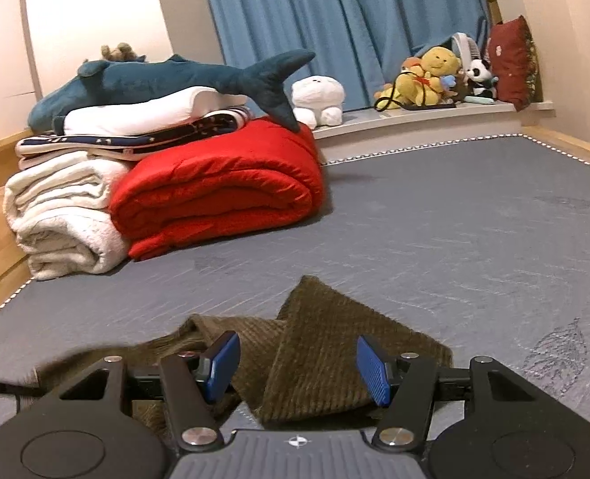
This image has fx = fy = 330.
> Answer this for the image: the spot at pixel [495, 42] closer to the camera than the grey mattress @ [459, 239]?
No
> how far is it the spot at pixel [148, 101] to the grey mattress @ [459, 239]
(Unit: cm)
98.7cm or so.
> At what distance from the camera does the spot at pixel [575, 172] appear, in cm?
Maybe 69.8cm.
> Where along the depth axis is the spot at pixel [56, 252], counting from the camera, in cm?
Its depth is about 97.9cm.
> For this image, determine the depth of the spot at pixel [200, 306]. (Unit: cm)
Roughly 61.2cm from the viewpoint.
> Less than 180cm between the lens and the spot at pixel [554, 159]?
Yes
